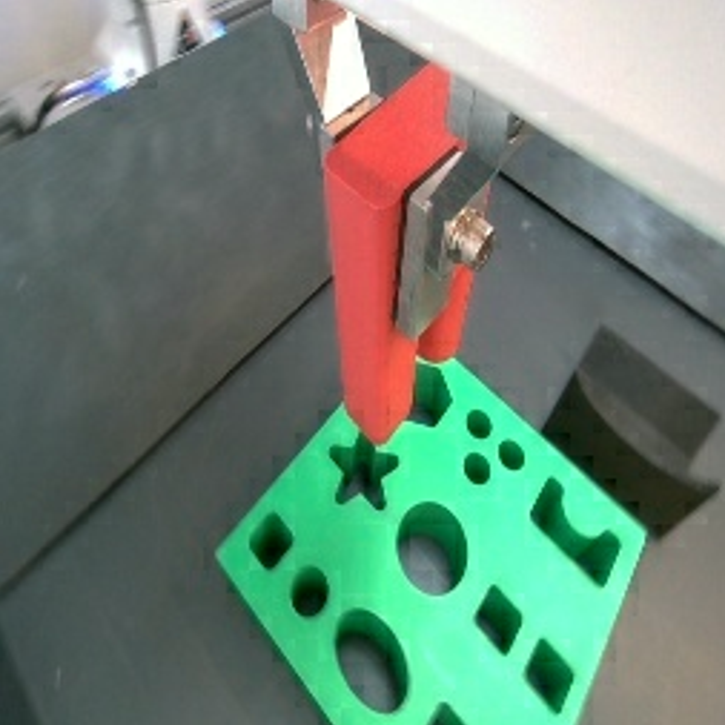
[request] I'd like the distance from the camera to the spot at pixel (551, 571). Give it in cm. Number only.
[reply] 32.6
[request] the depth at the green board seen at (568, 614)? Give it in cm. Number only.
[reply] 31.3
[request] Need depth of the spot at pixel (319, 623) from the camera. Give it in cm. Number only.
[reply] 30.0
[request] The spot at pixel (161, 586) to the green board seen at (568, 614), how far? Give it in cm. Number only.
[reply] 30.7
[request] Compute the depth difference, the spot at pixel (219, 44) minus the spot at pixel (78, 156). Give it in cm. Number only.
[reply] 7.2
